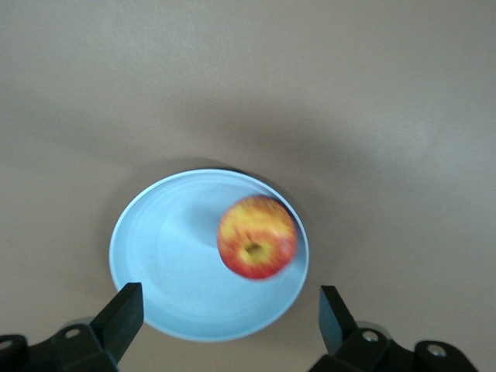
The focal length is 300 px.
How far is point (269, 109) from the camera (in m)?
0.285
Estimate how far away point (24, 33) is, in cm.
25.2
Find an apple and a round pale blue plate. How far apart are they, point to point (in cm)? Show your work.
Apple: at (257, 240), depth: about 25.8 cm
Round pale blue plate: at (197, 300), depth: about 34.1 cm
Gap across the image: about 10.6 cm
Depth gap = 34.1 - 25.8 = 8.3 cm
Straight-line distance = sqrt(gap across the image^2 + depth gap^2) = sqrt(10.6^2 + 8.3^2) = 13.5 cm
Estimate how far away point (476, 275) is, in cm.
36.5
